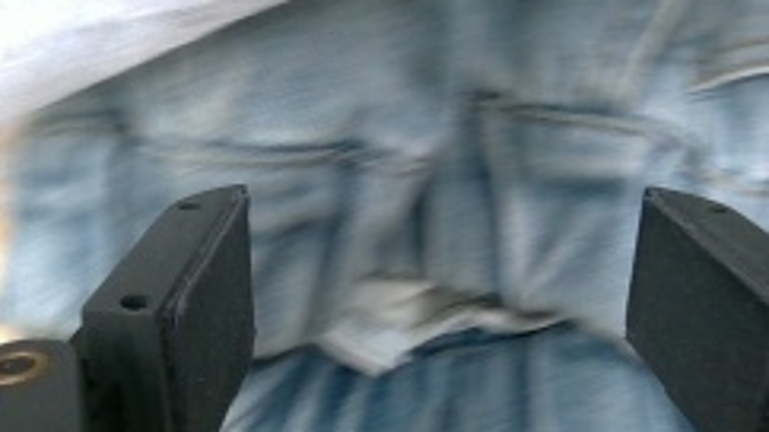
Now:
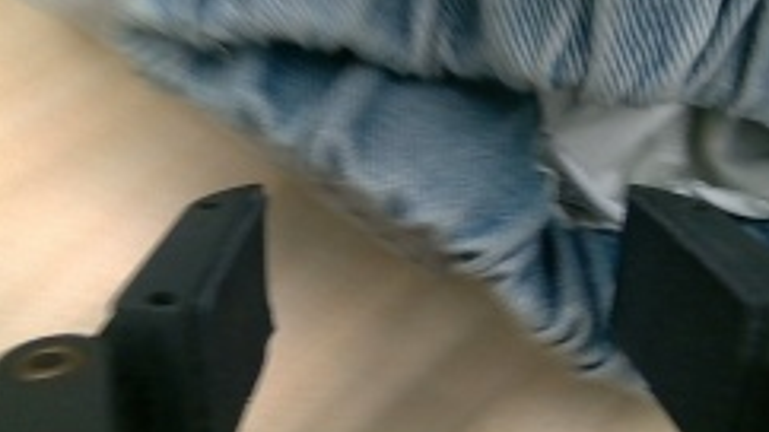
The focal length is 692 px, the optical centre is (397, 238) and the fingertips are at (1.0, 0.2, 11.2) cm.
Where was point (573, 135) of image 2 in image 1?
[458, 264]
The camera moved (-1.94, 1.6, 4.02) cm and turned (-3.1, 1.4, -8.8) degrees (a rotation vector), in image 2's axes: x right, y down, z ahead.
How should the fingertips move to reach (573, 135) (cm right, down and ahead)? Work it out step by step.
Match in image 1: (458, 264)
Lens distortion: small
Without the rotation = (458, 264) rotated by (3.1, -1.4, 8.8) degrees = (439, 234)
Disparity in x = 439 - 573 = -134 px
Pixels from centre = 439 - 397 = 42 px
Depth = (focal length × move right - pixels from centre × move ahead) / disparity = (692 × (-1.94) - 42 × 4.02) / (-134) = (-1342.48 - 168.84) / (-134) = -1511.32 / (-134) = 11.3 cm
Right of the camera = (x - centre x) × depth / focal length = (573 - 397) × 11.3 / 692 = 2.9 cm
Down from the camera = (y - centre y) × depth / focal length = (135 - 238) × 11.3 / 692 = -1.7 cm
Offset = (right, down, depth) - fingertips = (2.9, -1.7, 11.3) - (1.0, 0.2, 11.2) = (1.9, -1.9, 0.1) cm
Between the fingers? maybe
